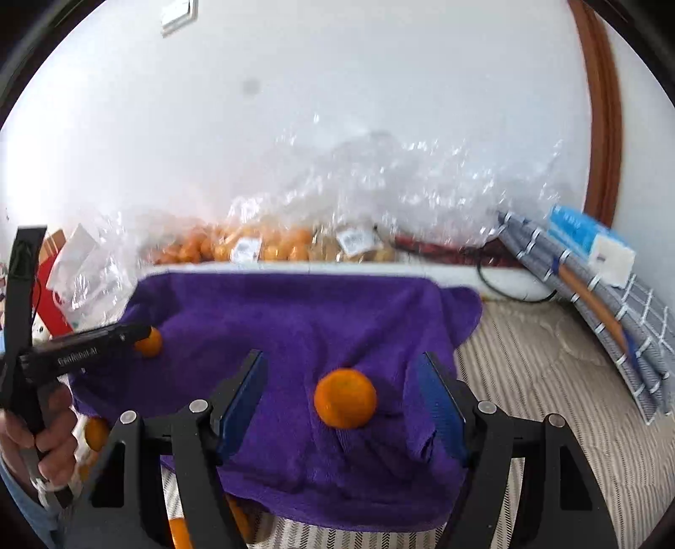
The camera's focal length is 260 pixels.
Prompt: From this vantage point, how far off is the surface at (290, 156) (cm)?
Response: Somewhere near 36.7 centimeters.

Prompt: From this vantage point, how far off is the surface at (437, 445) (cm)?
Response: Somewhere near 12.2 centimeters.

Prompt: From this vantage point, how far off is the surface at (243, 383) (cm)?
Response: Somewhere near 8.2 centimeters.

